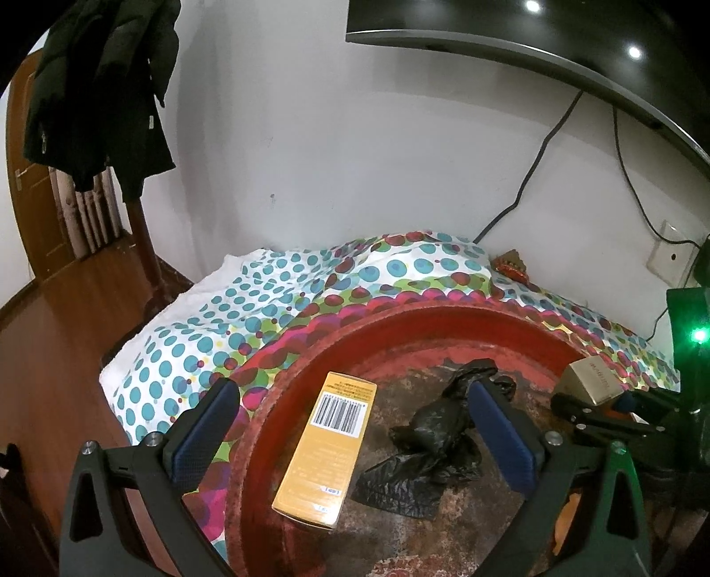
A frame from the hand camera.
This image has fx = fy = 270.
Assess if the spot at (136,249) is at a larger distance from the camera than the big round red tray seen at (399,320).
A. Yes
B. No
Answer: A
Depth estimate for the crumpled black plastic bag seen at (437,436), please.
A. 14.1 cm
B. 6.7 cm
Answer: A
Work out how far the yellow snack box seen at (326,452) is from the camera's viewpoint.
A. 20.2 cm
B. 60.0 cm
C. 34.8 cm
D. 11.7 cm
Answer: D
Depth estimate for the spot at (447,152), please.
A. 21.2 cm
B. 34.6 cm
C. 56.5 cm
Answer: B
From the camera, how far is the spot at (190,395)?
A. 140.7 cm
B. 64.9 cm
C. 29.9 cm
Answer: C
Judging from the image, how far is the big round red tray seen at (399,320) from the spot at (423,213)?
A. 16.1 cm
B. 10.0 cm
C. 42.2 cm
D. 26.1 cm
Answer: D
